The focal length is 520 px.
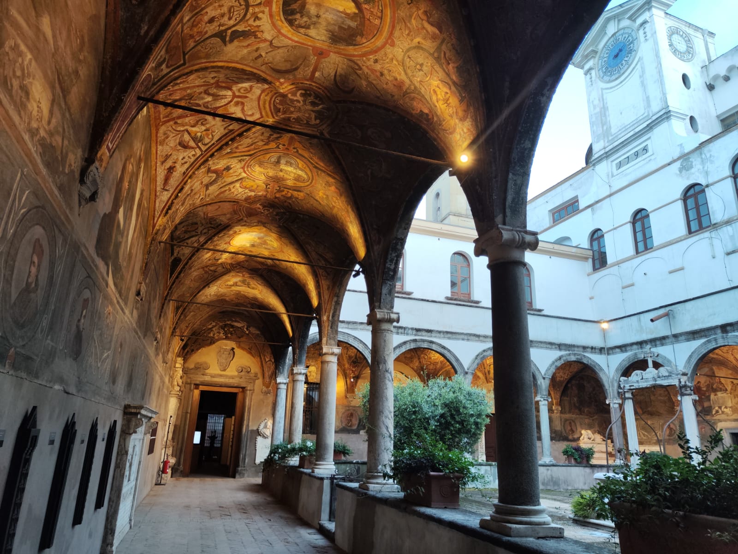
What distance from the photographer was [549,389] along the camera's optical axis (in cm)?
2047

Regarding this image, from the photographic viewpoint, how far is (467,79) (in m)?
4.80

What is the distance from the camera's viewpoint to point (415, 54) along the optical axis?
16.2 ft

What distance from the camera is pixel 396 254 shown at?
7422 millimetres

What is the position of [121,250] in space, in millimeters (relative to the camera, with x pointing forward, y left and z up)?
(5043, 2418, 259)

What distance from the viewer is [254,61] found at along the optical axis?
5.34m

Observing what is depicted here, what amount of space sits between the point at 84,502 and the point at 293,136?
479 centimetres

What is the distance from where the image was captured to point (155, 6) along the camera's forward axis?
3.80 meters

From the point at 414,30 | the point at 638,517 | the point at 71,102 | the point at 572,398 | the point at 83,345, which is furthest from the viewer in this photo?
the point at 572,398

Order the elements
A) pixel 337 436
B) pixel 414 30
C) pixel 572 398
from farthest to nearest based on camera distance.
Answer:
pixel 572 398, pixel 337 436, pixel 414 30

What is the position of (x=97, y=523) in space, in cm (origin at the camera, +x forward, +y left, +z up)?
(548, 288, -262)

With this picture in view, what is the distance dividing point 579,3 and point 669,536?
3.63 m

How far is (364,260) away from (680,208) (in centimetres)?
1614

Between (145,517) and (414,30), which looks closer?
(414,30)

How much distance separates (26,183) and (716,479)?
3634mm

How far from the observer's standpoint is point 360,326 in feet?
53.7

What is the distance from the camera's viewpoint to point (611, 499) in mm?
2795

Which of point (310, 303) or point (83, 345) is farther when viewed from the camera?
point (310, 303)

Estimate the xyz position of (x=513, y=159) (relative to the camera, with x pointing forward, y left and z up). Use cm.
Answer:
(455, -127, 103)

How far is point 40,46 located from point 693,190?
21.1 metres

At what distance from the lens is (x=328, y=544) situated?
7.09 meters

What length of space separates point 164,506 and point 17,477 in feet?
27.7
